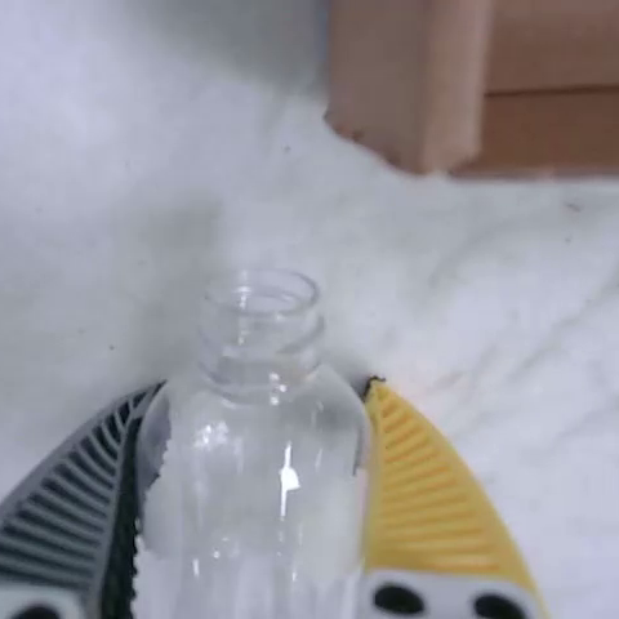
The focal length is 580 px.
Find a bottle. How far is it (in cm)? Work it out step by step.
Location: (252, 454)
Edge pixels: (138, 446), (367, 441)
Apparent size = sqrt((367 - 138)^2 + (446 - 441)^2) = 229 px
True size ≈ 5.1 cm
Depth = focal length * true size / apparent size = 580 * 5.1 / 229 = 12.9 cm
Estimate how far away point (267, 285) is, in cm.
11.9
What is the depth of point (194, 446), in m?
0.125
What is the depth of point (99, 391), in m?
0.123
